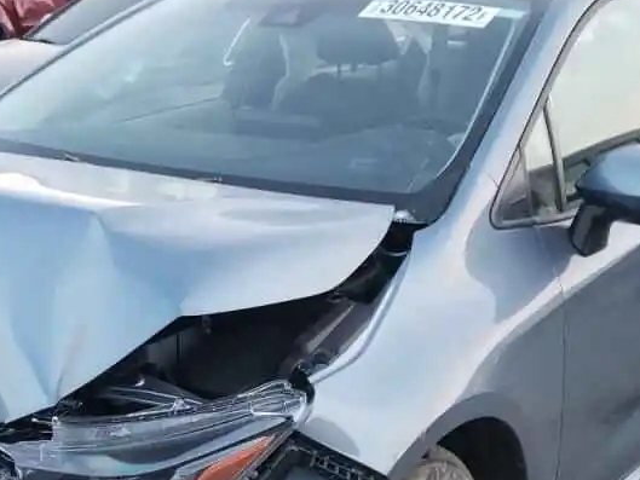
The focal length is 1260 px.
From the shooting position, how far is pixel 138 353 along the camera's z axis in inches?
93.6

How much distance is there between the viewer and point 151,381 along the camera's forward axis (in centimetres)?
235

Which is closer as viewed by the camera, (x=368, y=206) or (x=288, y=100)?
(x=368, y=206)

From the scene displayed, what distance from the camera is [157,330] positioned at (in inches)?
88.4

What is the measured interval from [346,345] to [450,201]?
0.54 m

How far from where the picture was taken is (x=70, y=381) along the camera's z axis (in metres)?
2.17

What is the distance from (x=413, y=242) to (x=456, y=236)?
0.11 meters

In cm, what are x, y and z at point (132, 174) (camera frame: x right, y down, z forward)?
(-45, -16, 302)

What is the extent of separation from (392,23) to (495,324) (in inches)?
40.9

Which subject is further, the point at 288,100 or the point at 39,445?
the point at 288,100

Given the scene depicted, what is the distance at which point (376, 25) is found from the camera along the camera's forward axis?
3.43 m

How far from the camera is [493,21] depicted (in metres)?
3.32

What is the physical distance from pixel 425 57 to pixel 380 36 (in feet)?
0.60

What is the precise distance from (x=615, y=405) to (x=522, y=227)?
2.17ft

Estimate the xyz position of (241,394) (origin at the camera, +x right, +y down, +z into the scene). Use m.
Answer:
(-0.14, 0.28, 2.26)

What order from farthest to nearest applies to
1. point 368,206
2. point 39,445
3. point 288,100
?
point 288,100 > point 368,206 > point 39,445

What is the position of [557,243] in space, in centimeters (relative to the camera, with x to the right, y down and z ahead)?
(54, 1, 300)

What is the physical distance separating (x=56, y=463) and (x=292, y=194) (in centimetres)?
106

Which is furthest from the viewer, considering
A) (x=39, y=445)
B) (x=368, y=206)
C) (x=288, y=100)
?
(x=288, y=100)

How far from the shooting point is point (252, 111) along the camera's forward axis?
3338 millimetres

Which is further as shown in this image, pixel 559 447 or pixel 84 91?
pixel 84 91

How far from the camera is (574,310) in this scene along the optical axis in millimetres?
3016

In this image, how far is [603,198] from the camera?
2928mm
